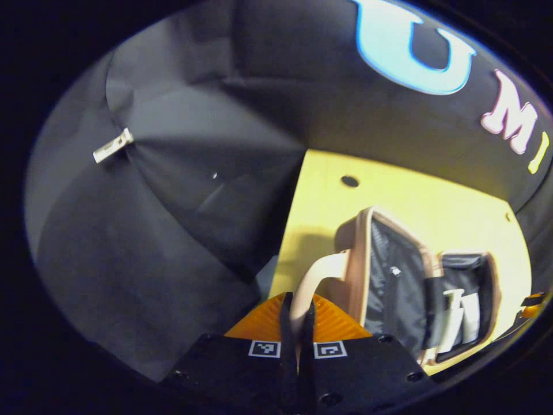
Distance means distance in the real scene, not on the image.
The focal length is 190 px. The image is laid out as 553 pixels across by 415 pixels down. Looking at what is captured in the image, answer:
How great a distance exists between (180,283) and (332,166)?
0.60 meters

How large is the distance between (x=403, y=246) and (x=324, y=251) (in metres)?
0.16

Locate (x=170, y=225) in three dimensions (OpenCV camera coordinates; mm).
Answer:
(-270, 50, 408)

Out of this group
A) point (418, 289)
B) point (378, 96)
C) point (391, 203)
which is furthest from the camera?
point (391, 203)

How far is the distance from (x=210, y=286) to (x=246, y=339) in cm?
52.0

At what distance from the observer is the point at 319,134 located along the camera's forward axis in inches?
19.32

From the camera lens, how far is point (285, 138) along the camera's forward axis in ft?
1.73

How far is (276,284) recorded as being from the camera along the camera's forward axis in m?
0.31

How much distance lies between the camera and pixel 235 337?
68 millimetres

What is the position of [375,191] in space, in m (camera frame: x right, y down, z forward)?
(0.279, -0.053, 0.464)

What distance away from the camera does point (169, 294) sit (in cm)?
38.6

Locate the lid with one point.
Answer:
[391, 276]

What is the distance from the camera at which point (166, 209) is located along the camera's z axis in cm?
40.1

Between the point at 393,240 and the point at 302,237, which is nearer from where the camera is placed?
the point at 393,240

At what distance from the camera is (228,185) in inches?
22.54

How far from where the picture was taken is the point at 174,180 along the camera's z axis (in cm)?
41.2

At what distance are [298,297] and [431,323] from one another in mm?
288

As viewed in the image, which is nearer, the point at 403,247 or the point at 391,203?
the point at 403,247
